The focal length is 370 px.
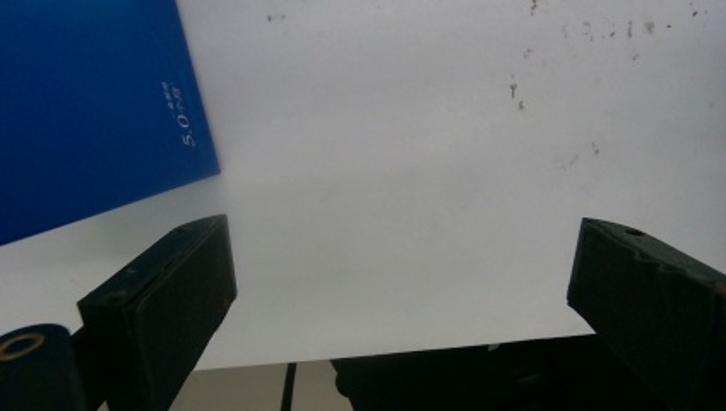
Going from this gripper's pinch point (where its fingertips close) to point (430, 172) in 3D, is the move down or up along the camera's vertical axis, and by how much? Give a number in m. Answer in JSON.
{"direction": "up", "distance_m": 0.027}

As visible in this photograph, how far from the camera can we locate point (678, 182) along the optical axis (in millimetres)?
218

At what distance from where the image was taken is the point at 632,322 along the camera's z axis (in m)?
0.074

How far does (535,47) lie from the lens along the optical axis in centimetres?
20.5

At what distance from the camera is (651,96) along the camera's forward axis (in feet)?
0.681

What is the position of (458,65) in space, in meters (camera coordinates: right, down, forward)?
(0.055, -0.079, 0.210)

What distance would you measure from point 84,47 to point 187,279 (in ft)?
0.402

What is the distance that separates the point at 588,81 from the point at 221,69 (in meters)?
0.211

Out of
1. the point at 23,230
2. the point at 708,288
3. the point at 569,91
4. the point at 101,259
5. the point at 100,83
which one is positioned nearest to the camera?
the point at 708,288

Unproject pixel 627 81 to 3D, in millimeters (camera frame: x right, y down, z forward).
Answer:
(149, -70, 206)

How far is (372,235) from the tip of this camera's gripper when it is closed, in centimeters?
12.5

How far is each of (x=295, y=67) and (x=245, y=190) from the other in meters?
0.081

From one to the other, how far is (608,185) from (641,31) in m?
0.085

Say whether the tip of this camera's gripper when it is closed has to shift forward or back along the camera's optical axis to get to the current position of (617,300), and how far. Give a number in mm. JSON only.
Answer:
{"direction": "back", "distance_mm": 35}

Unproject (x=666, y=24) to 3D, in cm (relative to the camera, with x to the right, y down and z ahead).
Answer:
(16.4, -9.7, 19.8)

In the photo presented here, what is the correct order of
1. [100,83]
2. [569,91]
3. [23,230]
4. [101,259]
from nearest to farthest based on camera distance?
[23,230]
[100,83]
[569,91]
[101,259]

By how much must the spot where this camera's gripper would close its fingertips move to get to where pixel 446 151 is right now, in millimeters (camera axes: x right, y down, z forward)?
(40, -39, 109)

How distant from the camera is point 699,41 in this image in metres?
0.199

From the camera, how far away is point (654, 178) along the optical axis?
218 mm

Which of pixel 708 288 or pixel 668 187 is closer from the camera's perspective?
pixel 708 288

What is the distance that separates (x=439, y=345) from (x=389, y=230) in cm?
8.9

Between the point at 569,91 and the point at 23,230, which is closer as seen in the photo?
the point at 23,230

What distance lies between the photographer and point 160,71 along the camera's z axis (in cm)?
18.3

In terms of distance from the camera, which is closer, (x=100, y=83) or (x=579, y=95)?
(x=100, y=83)

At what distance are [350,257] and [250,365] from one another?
4.36 inches

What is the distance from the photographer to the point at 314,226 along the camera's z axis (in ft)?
0.780

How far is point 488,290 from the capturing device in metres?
0.241
